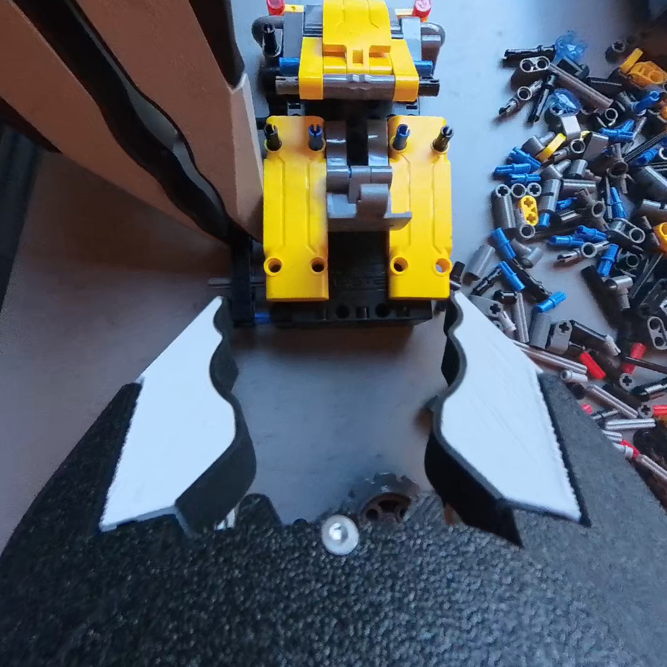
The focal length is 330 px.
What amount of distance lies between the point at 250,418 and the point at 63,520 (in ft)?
0.30

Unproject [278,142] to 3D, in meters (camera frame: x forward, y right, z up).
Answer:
(0.123, -0.021, 0.072)

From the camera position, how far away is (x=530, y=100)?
0.534 feet

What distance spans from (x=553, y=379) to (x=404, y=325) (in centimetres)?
7.0

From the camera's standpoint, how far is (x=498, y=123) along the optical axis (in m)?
0.16

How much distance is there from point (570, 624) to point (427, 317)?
100mm

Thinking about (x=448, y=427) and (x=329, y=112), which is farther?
(x=329, y=112)

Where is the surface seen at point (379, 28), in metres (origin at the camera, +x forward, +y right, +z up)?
(0.117, 0.017, 0.112)

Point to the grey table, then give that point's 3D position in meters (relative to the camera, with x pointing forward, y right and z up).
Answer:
(79, 315), at (0.150, -0.114, 0.008)

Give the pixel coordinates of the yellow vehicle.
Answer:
(357, 206)

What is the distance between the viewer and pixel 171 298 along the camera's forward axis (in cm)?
15.2

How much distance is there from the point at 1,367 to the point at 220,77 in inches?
6.07

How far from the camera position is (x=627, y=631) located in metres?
0.04

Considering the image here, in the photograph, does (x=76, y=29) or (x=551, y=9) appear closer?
(x=76, y=29)

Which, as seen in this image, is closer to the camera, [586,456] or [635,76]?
[586,456]

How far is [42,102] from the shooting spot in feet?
0.30

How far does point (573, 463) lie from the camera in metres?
0.07

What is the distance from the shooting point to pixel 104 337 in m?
0.15

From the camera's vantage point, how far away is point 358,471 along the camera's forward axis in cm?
14.8
